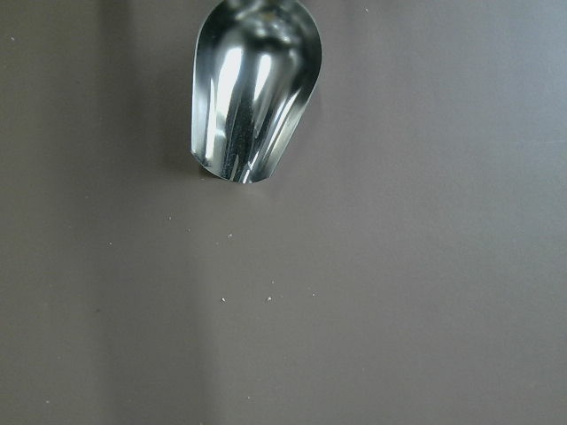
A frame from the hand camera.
In this picture, how far from the camera is point (507, 152)? I'd say 36.1cm.
Can you tell how far the metal scoop is from the camera? It's roughly 32.7cm from the lens.
What's the camera's distance to point (438, 279)? I'd say 36.0cm.
